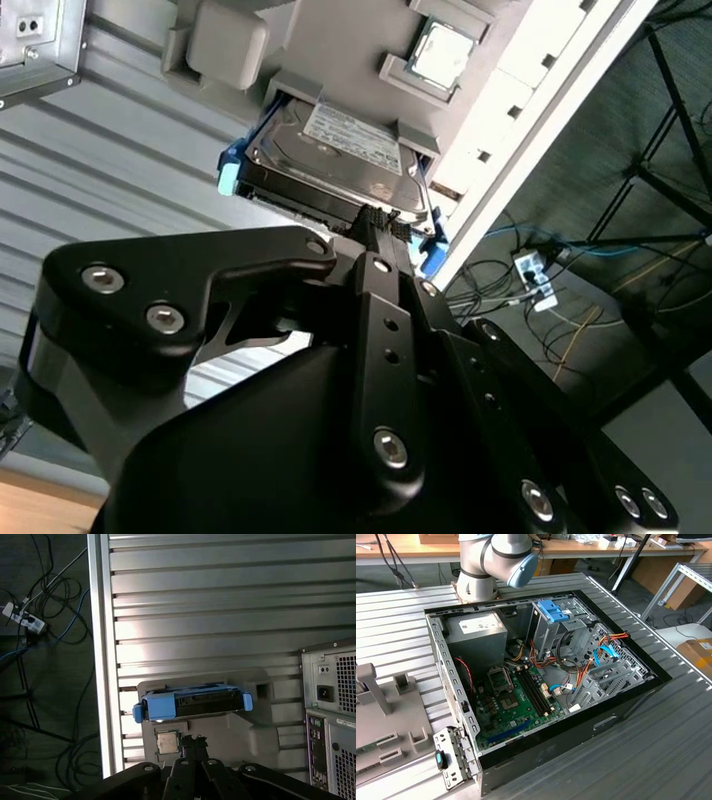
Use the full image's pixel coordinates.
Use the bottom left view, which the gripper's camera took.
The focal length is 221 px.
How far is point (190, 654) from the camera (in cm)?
37.1
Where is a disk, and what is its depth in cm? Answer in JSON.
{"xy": [191, 705], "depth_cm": 21.6}
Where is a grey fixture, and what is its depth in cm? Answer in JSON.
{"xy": [250, 734], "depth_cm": 22.9}
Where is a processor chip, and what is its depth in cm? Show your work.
Location: (167, 742)
Edge pixels: (168, 732), (168, 753)
Span in pixels = 753 − 732 = 21 px
Actual span ≈ 3.4 cm
Depth = focal length × actual span / span in pixels = 221 × 3.4 / 21 = 35.8 cm
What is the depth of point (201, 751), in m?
0.136
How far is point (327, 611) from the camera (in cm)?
37.7
